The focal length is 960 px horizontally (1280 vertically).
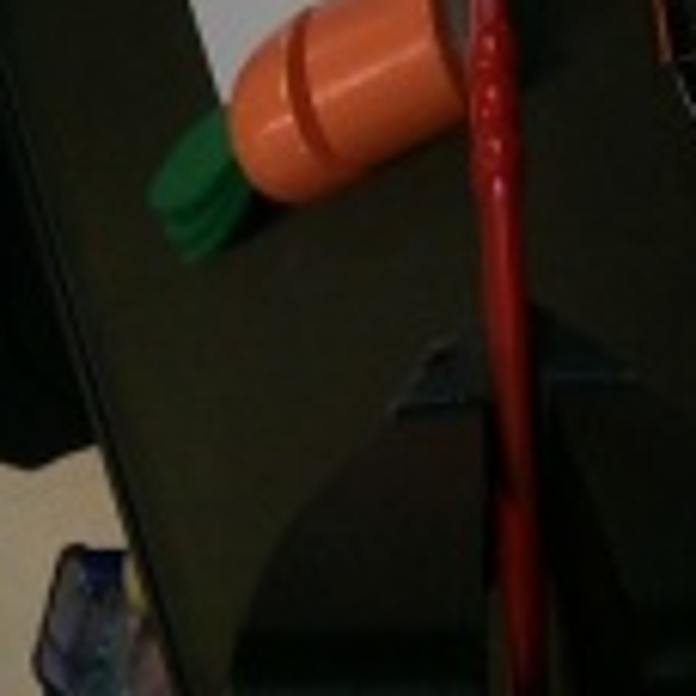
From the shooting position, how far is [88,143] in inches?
14.57

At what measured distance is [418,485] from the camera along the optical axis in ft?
0.313

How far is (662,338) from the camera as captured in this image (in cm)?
24.2

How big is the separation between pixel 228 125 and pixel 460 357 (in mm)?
189

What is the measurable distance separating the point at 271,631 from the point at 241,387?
0.266 meters

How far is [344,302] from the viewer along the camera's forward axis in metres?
0.305

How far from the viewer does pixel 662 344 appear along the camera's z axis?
24.3 cm

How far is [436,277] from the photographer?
283 millimetres

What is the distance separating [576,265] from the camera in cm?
25.4

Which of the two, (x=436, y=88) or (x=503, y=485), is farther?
(x=436, y=88)

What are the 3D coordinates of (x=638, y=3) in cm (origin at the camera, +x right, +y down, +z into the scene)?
(7.3, -6.5, 23.1)

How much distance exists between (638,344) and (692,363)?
15 mm

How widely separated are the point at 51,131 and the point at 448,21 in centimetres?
19.7

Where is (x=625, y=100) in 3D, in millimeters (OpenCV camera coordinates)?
(71, -48, 238)

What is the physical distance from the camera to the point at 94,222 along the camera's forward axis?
1.229 feet

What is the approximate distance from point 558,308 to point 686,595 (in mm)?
189

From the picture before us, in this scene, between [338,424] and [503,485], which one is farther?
[338,424]

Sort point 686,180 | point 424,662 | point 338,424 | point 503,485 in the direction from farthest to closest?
point 338,424 → point 686,180 → point 503,485 → point 424,662

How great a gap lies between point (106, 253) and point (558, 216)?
0.621ft

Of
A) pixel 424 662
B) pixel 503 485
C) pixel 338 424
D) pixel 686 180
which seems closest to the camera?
pixel 424 662

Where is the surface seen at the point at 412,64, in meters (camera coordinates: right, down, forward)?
(0.017, -0.056, 0.246)

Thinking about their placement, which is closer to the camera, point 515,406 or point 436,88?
point 515,406

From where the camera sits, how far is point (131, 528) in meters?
0.383
